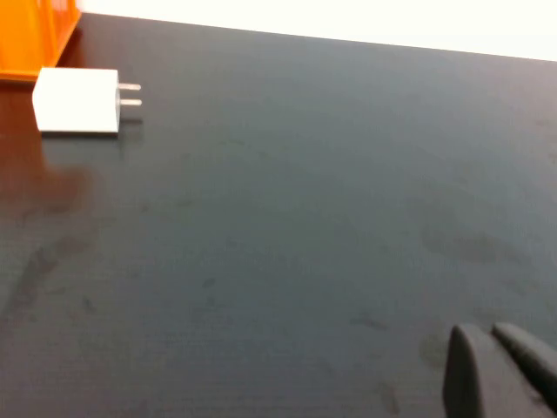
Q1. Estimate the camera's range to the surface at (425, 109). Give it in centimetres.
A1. 49.4cm

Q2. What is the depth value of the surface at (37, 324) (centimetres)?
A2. 26.5cm

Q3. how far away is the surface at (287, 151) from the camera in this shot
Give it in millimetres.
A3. 409mm

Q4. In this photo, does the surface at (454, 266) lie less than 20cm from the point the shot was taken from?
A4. no

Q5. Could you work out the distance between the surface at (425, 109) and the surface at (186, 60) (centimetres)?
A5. 22.7cm

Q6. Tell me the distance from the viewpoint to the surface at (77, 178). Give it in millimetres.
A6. 350mm

